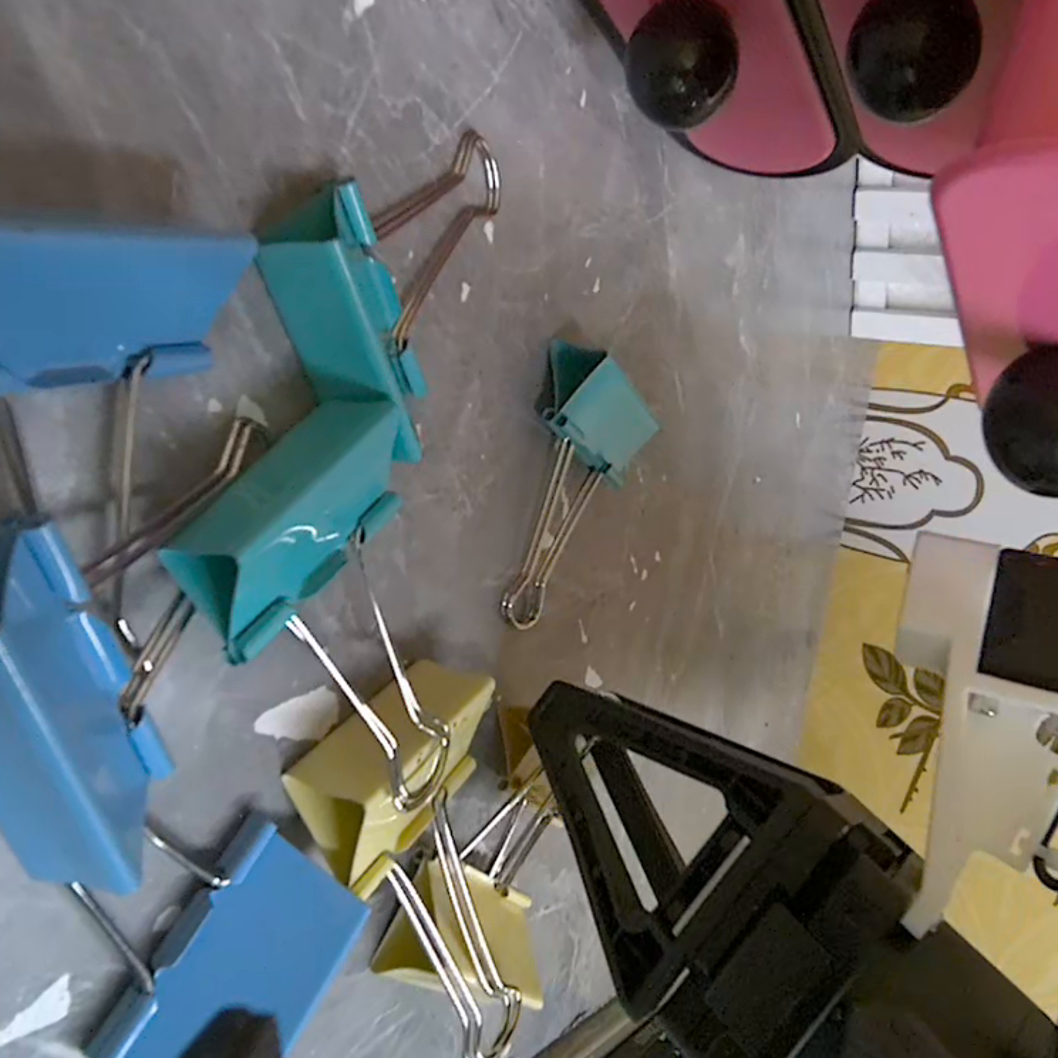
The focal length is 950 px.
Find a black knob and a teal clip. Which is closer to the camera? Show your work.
Black knob: pixel (677, 50), depth: about 24.7 cm
Teal clip: pixel (260, 555), depth: about 16.4 cm
Depths: 16.4 < 24.7
Closer to the camera: teal clip
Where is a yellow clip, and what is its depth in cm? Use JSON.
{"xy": [336, 785], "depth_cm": 21.3}
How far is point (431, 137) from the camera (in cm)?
22.2
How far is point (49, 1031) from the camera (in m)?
0.171
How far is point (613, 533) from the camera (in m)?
0.348
